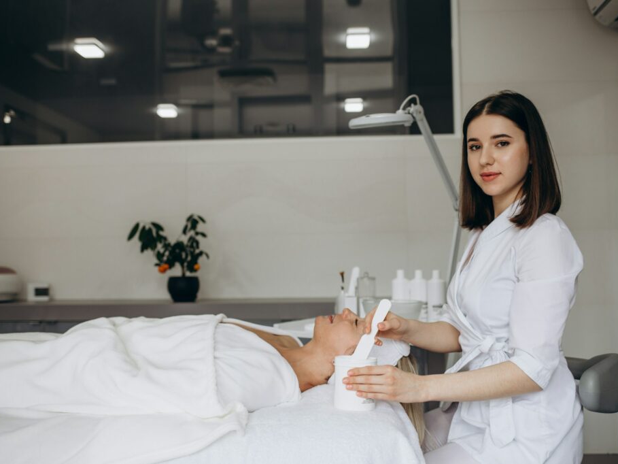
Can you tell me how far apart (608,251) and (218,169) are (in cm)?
212

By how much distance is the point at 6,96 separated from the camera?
130 inches

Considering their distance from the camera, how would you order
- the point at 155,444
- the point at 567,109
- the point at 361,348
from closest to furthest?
the point at 155,444, the point at 361,348, the point at 567,109

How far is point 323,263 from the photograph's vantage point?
3.04 metres

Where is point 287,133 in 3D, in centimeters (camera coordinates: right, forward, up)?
(-12, 314, 54)

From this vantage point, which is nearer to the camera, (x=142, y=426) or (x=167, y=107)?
(x=142, y=426)

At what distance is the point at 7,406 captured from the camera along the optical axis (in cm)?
133

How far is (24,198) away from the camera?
3214 millimetres

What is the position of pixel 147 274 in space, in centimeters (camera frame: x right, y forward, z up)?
(-88, 311, -23)

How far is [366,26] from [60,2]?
176 cm

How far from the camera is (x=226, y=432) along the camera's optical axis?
1.12m

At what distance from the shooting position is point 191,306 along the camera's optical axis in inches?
108

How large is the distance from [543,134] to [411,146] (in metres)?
1.72

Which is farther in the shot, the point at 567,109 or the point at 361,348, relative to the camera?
the point at 567,109

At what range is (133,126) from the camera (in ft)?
10.5

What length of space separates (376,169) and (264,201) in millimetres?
637

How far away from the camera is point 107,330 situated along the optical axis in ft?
4.87

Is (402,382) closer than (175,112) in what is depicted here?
Yes

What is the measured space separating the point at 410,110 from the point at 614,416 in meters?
2.06

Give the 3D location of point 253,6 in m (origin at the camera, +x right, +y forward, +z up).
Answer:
(-0.31, 3.16, 1.26)

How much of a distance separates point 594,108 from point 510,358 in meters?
2.24

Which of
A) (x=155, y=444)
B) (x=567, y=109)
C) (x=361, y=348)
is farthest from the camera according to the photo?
(x=567, y=109)

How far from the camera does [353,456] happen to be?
1.10m
